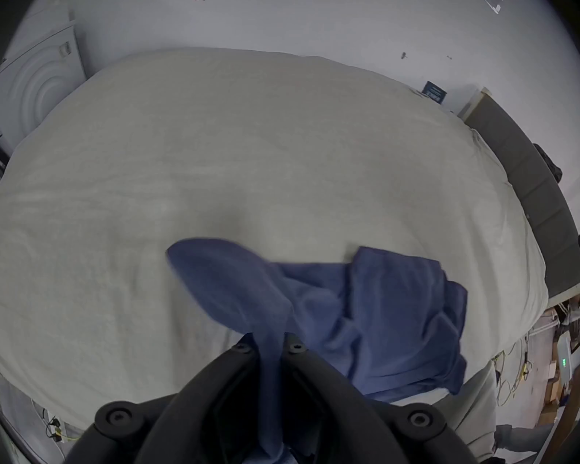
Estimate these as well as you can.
1. Please report the distance between the lens and the spot at pixel (x=234, y=119).
13.6 inches
2. Which object lies further away from the lens, the spot at pixel (x=380, y=117) or the spot at pixel (x=426, y=215)?
the spot at pixel (x=380, y=117)
3. Give me the range from the camera to the spot at pixel (x=418, y=242).
12.4 inches
